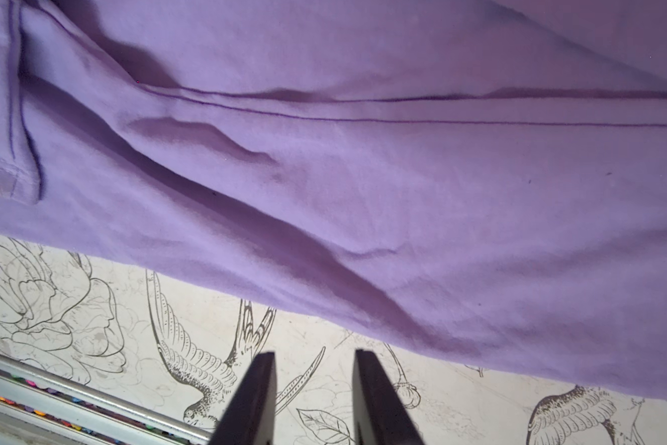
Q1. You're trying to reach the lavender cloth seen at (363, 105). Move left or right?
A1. Right, as far as I can tell.

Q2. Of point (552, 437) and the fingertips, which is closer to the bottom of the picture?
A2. Point (552, 437) is nearer the bottom of the picture than the fingertips.

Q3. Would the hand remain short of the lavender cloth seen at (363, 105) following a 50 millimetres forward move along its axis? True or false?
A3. true

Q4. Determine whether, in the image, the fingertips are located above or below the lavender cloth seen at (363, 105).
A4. The fingertips appear below the lavender cloth seen at (363, 105) in the image.

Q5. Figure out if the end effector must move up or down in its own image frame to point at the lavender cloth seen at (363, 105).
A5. The answer is up.

